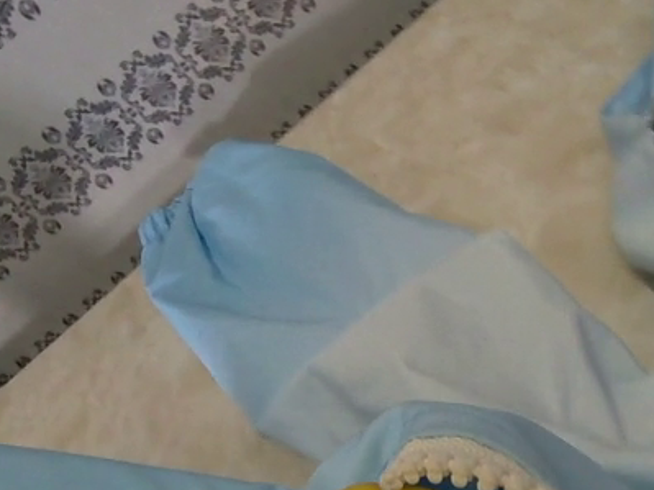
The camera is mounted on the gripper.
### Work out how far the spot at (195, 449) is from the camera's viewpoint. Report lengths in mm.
375 mm

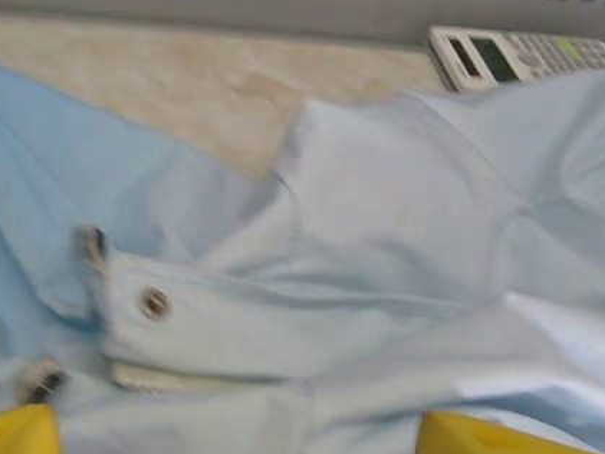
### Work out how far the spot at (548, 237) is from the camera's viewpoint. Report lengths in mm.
305 mm

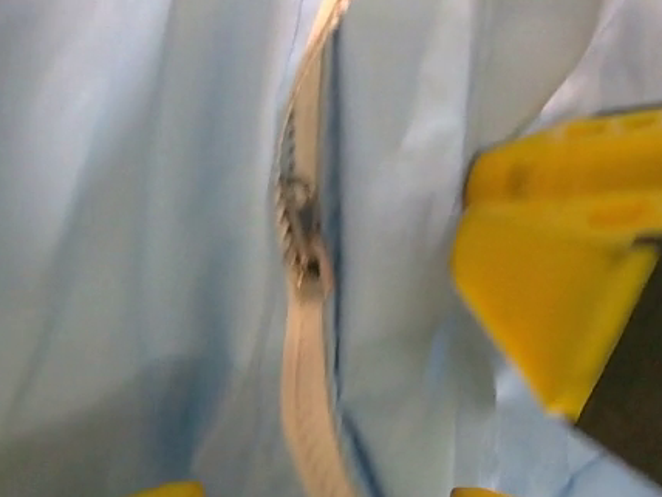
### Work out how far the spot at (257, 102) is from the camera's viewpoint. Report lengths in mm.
101 mm

